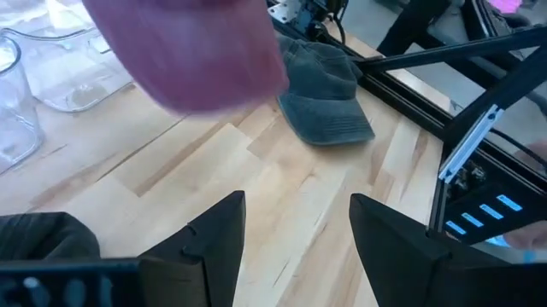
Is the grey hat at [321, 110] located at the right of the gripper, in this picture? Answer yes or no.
yes
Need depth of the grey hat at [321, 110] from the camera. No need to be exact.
417 mm
